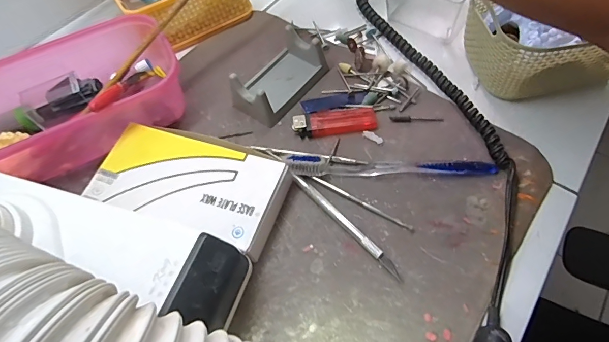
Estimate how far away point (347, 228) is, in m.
0.329
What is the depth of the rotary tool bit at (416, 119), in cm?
39.2
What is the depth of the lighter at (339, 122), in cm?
38.7
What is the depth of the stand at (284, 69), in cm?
40.4
